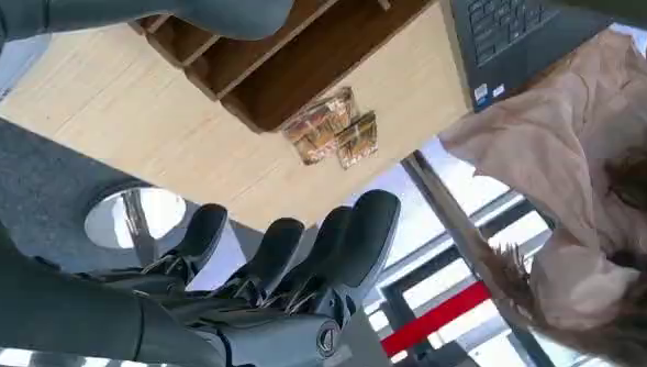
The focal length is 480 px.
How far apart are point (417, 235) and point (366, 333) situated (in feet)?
7.211

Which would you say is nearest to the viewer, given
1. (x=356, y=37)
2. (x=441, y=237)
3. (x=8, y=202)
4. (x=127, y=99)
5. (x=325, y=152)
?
(x=356, y=37)

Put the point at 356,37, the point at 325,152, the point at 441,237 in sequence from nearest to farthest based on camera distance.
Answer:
the point at 356,37, the point at 325,152, the point at 441,237

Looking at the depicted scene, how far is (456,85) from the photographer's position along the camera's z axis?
0.610 metres

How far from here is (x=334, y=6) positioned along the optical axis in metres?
0.282

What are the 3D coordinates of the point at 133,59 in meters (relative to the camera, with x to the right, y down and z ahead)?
(-0.146, -0.095, 0.358)

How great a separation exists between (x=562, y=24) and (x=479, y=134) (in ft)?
0.710

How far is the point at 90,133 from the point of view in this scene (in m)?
0.390

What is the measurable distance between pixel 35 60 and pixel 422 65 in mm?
390

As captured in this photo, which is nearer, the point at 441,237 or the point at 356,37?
the point at 356,37

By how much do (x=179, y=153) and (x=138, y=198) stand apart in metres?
1.243

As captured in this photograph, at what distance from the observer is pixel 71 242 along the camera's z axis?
170.6cm

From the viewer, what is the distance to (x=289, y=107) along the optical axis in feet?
0.899

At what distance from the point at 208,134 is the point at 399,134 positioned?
273 mm

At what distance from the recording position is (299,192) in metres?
0.626

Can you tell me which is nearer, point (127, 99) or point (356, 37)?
point (356, 37)

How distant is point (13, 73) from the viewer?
11.55 inches

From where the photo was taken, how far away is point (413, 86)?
0.568 meters

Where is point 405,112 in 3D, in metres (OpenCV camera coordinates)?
(0.101, -0.088, 0.601)

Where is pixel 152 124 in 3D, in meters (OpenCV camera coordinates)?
(-0.153, -0.053, 0.416)

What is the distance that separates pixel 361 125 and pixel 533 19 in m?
0.224

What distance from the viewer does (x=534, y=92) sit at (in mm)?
728

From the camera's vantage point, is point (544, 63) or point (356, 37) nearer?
point (356, 37)
